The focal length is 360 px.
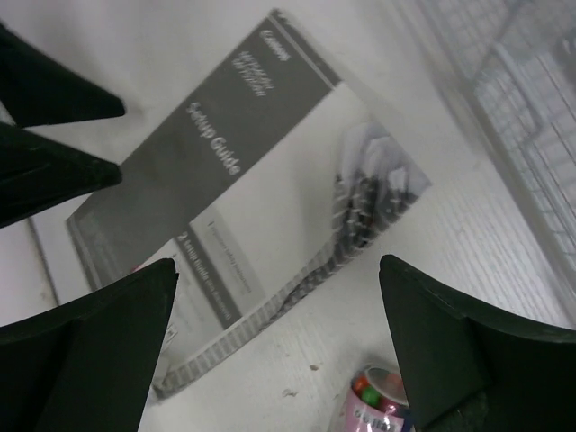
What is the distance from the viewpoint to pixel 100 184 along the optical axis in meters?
0.20

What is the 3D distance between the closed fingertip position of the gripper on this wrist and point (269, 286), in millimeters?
96

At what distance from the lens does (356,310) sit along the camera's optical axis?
0.24 m

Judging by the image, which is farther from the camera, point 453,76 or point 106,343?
point 453,76

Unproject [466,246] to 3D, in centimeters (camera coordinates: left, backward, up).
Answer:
(-11.2, -22.3, -1.7)

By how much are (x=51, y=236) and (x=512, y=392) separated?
0.38 meters

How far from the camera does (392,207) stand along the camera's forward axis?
0.19 meters

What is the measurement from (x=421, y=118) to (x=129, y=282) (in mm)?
204

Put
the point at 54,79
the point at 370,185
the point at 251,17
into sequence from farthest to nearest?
the point at 251,17 → the point at 54,79 → the point at 370,185

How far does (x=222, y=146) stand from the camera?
0.919 feet

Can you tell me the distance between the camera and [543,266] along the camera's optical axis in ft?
0.69

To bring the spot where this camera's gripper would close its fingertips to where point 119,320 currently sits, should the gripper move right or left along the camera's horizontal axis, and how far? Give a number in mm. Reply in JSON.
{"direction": "left", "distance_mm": 43}

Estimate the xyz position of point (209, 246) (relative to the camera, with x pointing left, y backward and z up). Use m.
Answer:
(0.061, -0.269, -0.021)

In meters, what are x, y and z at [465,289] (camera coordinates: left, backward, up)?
(-0.111, -0.223, -0.045)

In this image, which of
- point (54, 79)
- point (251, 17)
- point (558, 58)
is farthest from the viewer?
point (251, 17)

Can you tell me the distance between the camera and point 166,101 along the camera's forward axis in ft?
0.98

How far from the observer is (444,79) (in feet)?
0.76

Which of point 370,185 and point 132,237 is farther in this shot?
point 132,237

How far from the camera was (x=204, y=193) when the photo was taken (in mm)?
280

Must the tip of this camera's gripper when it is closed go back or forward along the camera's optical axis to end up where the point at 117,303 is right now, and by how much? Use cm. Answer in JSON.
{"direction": "back", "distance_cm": 5.0}

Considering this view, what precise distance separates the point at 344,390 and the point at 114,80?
12.60 inches

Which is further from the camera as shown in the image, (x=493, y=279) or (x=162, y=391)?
(x=162, y=391)

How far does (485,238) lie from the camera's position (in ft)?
0.72

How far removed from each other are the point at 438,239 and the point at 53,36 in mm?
396

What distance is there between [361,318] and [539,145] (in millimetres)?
154

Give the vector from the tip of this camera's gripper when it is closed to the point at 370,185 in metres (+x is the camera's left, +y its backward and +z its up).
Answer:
(-0.048, -0.039, 0.037)

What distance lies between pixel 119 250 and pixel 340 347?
7.82 inches
